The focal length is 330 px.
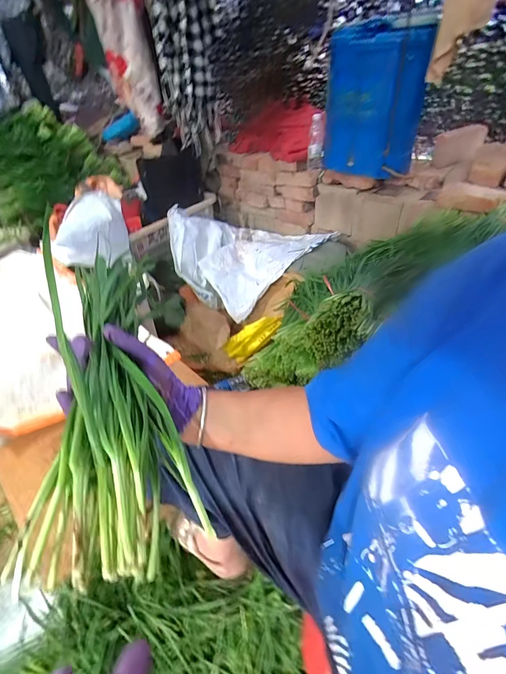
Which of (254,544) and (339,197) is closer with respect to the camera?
(254,544)

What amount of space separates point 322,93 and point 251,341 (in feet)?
4.678

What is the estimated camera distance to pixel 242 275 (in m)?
1.482

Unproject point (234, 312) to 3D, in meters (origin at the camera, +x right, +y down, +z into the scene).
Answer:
(-0.075, -0.102, 1.351)

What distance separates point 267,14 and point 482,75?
37.71 inches

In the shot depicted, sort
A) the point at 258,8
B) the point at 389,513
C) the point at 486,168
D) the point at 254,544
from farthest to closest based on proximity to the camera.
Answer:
the point at 258,8 → the point at 486,168 → the point at 254,544 → the point at 389,513

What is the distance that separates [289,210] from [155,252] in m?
0.705

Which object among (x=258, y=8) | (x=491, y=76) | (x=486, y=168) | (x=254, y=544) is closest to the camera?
(x=254, y=544)

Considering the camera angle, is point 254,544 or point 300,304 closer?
point 254,544

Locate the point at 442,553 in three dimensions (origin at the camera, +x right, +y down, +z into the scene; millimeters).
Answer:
(113, 129, 196)

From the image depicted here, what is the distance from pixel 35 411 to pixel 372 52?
5.009 ft

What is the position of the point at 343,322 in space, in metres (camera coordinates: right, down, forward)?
(0.180, -0.029, 0.658)

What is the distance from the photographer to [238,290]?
1.418 m

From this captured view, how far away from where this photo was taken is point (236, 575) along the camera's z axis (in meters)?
0.695

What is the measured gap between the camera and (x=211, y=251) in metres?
1.541

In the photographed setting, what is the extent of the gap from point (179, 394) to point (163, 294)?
105.1 cm

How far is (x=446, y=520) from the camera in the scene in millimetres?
199

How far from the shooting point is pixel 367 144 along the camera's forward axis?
49.09 inches

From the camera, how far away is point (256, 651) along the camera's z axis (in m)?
0.588

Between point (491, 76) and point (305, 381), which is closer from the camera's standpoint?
point (305, 381)

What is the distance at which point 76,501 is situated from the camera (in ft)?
0.772

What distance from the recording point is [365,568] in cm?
27.3

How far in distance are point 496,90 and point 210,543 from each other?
72.16 inches
